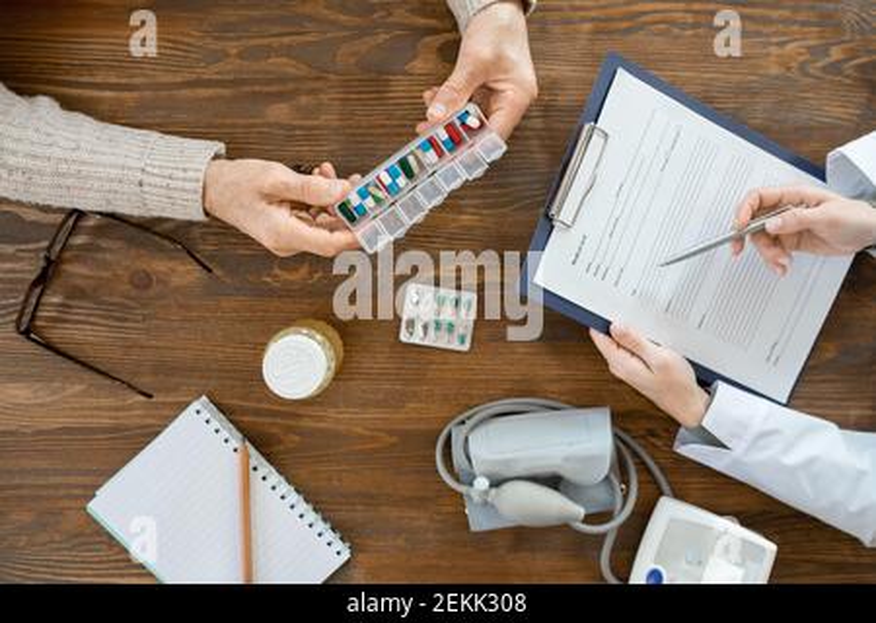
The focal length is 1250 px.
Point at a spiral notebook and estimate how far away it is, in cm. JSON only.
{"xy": [209, 511], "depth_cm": 115.4}
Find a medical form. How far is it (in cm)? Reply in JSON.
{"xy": [670, 217], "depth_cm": 114.1}
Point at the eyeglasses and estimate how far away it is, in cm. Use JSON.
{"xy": [49, 273], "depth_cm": 116.3}
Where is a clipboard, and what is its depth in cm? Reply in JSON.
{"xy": [590, 166], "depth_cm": 113.6}
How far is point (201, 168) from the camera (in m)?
1.094
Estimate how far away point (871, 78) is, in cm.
116.7
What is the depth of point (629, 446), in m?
1.156
